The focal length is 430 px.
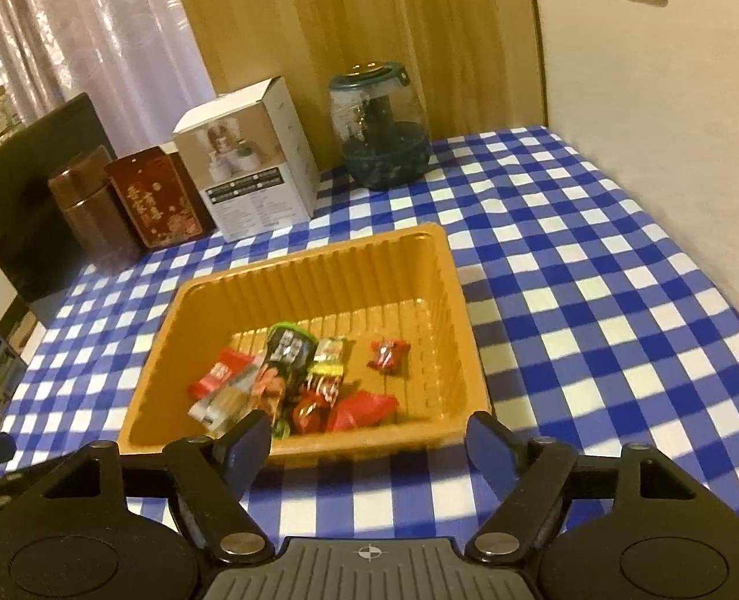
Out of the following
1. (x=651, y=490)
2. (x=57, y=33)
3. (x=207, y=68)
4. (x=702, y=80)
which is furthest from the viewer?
(x=57, y=33)

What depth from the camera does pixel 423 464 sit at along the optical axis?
286 mm

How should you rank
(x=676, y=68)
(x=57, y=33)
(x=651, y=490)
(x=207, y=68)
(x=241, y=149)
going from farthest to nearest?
(x=57, y=33), (x=207, y=68), (x=241, y=149), (x=676, y=68), (x=651, y=490)

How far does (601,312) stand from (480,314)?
0.111 m

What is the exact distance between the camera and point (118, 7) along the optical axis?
103.5cm

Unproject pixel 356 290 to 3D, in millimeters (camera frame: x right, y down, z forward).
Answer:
(-12, -9, 408)

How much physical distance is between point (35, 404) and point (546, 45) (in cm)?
88.7

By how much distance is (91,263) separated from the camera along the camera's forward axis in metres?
0.614

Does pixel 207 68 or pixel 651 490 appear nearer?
pixel 651 490

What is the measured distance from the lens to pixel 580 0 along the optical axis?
0.401 meters

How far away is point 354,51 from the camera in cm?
55.8

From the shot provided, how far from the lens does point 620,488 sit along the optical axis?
0.065 meters

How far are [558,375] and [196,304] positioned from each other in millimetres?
343

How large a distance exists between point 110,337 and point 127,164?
24.3 centimetres

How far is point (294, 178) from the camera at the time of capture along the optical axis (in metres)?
0.534

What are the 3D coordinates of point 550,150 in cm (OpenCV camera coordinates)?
(26.5, -22.2, 57.4)

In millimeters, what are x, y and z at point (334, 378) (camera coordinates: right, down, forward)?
(-28, 63, 345)

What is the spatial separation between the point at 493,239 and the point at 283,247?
25.9cm

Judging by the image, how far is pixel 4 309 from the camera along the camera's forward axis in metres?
1.152

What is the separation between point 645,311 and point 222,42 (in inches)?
24.63

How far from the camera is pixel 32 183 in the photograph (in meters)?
0.675

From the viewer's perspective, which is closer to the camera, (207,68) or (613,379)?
(613,379)

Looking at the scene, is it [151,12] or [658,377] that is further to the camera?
[151,12]
